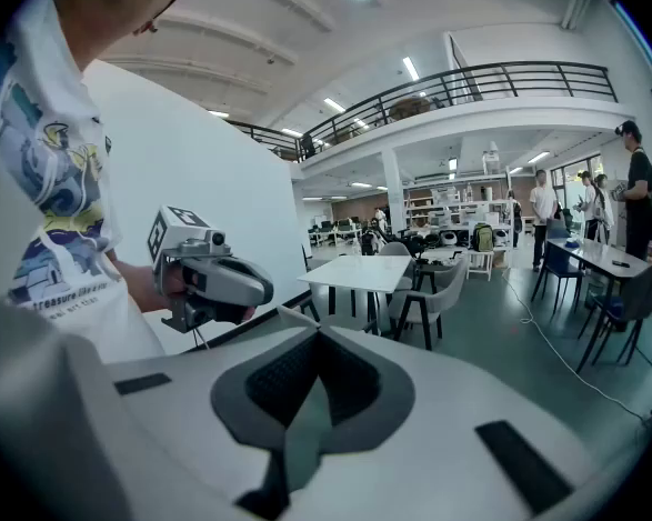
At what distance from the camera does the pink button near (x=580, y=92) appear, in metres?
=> not in view
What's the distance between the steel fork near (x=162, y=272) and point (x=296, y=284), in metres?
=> not in the image
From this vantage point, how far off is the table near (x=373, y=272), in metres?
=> 1.16 m
